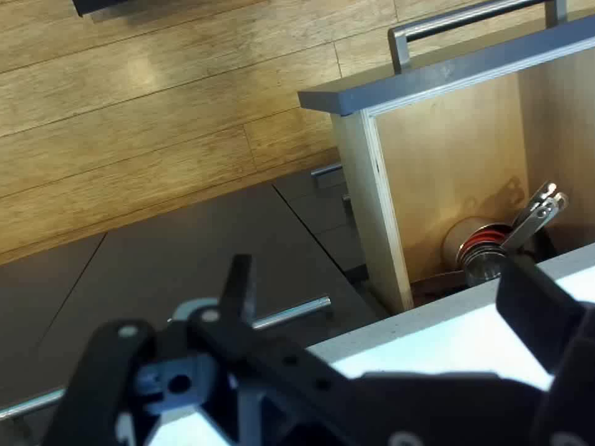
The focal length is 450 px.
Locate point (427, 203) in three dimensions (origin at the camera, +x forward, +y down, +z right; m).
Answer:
(0.547, -0.023, 0.156)

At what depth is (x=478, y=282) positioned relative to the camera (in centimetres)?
49.3

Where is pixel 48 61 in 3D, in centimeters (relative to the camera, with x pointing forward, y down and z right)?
(110.2, -39.6, -60.8)

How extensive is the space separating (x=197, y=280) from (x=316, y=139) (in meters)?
0.733

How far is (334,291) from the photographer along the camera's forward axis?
519mm

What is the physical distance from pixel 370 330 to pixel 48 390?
319 mm

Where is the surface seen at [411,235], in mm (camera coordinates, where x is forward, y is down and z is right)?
(554, 15, 139)

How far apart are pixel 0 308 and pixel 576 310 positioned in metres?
0.918

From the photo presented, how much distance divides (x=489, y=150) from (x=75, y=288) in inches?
27.23

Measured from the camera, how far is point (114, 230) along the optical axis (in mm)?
1141

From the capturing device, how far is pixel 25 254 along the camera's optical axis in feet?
3.992

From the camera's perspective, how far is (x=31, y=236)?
3.960 feet

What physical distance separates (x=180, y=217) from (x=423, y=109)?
0.713m

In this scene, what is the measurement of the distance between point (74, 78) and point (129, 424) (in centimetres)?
123.8

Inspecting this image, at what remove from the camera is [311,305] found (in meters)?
0.467

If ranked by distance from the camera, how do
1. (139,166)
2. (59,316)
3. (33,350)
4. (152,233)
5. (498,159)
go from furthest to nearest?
(139,166), (152,233), (59,316), (33,350), (498,159)

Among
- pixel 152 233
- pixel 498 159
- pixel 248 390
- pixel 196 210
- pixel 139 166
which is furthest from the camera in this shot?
pixel 139 166

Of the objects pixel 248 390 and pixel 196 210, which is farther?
pixel 196 210

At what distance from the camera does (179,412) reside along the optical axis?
376 millimetres

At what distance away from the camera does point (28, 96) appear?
3.662 feet

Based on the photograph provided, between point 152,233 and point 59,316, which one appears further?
point 152,233

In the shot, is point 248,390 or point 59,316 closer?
point 248,390

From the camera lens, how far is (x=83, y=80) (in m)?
1.132
